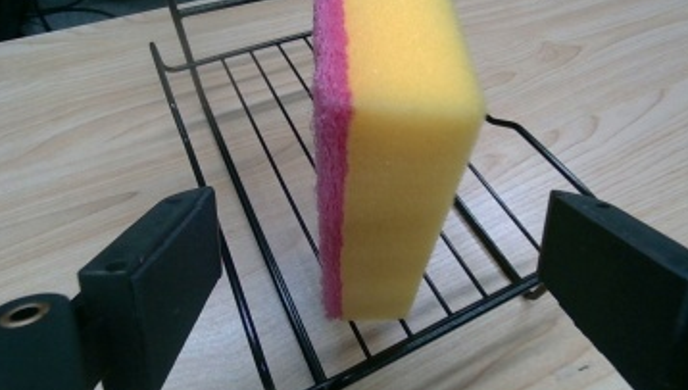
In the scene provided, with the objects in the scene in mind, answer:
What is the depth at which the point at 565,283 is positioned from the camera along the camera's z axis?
90mm

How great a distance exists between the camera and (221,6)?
0.258 metres

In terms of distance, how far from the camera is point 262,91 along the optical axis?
0.278 meters

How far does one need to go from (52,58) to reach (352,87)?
0.309 m

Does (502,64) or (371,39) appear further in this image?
(502,64)

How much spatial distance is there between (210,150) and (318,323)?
0.401 feet

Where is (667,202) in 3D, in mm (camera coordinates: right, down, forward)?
(185, 4, 239)

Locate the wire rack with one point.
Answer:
[248,210]

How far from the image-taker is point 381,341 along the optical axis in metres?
0.189

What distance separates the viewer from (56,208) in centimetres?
22.0

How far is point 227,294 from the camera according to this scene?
0.198m

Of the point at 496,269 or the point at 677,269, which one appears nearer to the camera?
the point at 677,269

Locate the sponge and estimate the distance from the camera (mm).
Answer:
(406,120), 73 mm

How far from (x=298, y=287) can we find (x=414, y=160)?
0.137 metres

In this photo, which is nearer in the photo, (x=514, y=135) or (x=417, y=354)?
(x=417, y=354)

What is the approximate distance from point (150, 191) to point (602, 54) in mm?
332

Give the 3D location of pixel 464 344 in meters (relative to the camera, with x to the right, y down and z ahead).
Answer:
(0.054, 0.068, 0.190)

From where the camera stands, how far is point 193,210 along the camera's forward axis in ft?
0.281

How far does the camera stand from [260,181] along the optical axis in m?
0.236
